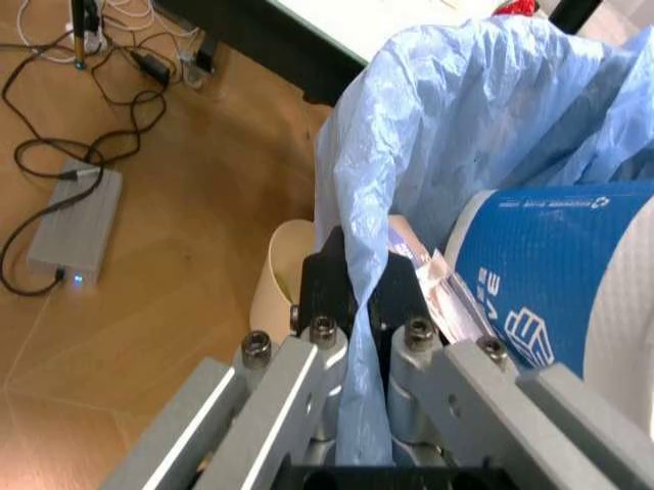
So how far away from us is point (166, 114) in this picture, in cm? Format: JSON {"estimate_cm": 114.4}
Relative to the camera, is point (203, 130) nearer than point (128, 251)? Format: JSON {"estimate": false}
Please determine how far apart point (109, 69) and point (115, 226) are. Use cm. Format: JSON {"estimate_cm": 49.6}
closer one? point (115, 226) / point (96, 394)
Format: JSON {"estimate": "point (96, 394)"}
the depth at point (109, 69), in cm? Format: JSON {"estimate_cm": 111.3}
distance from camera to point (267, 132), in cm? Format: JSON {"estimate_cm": 136.3}
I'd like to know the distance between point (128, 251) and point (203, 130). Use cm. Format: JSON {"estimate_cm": 46.7}
